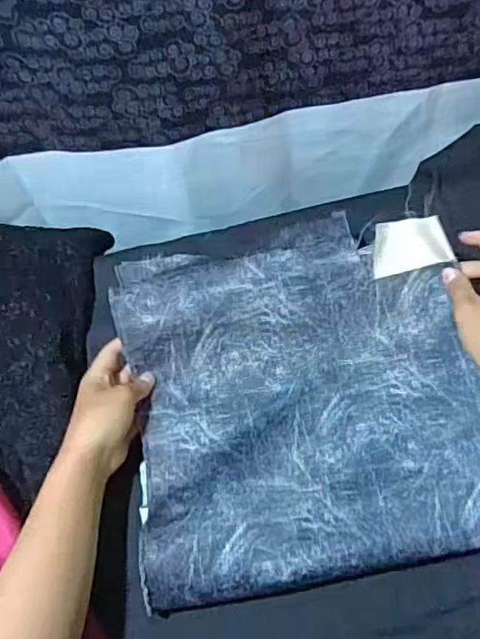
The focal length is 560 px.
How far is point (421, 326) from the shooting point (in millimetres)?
499

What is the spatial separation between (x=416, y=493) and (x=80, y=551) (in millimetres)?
265

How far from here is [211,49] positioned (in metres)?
0.64

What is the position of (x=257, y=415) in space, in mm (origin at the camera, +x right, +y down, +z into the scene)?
(16, 88, 501)

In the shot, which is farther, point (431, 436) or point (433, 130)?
point (433, 130)

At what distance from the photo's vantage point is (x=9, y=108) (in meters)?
0.69

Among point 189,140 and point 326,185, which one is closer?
point 189,140

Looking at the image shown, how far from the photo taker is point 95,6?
58.3cm

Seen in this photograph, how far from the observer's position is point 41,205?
83.1 cm

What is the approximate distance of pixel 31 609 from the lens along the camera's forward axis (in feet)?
1.23

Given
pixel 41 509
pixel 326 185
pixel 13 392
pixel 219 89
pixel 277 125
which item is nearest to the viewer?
pixel 41 509

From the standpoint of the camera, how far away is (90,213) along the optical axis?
86.3 centimetres

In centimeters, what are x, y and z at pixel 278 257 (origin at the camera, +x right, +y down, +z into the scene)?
(3.6, -5.7, 52.3)

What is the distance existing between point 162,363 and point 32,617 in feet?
0.78

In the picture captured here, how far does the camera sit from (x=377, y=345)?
506 mm

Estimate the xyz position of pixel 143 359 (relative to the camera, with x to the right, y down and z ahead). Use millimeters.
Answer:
(-91, 38, 530)

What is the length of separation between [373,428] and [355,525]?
0.09 m

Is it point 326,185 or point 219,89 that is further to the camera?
point 326,185

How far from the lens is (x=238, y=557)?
423 mm

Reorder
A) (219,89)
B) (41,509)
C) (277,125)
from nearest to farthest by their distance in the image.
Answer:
(41,509) → (219,89) → (277,125)

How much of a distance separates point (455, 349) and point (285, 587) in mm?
246

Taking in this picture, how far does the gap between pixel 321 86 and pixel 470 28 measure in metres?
0.19

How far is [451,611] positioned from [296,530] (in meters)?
0.14
